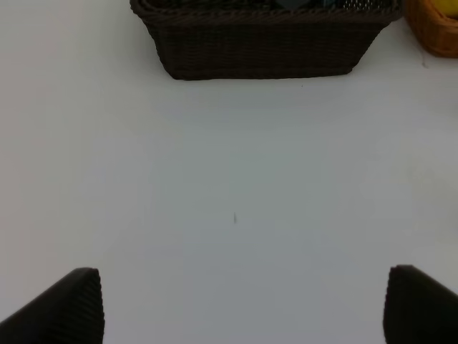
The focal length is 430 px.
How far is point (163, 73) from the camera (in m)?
0.543
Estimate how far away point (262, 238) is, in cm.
41.6
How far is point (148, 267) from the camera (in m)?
0.391
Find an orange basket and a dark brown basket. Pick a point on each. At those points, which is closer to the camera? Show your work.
Orange basket: at (436, 30), depth ≈ 54.9 cm
Dark brown basket: at (207, 39), depth ≈ 47.8 cm
Comparison: 47.8 < 54.9
Closer to the camera: dark brown basket
